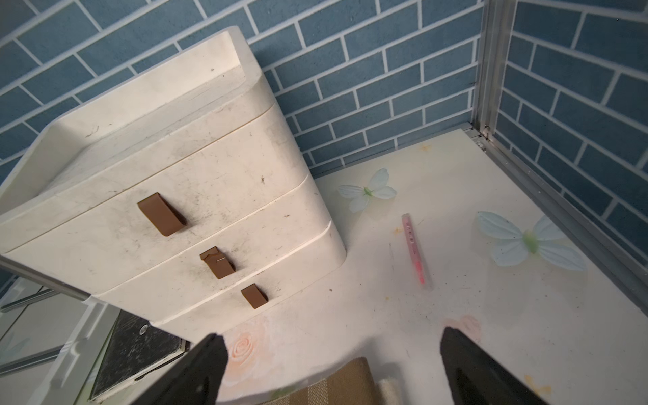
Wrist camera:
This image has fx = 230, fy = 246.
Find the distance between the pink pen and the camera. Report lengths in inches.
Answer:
about 12.7in
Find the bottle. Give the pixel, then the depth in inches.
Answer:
no bottle in view
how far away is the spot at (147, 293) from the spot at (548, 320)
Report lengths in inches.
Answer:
about 17.4in
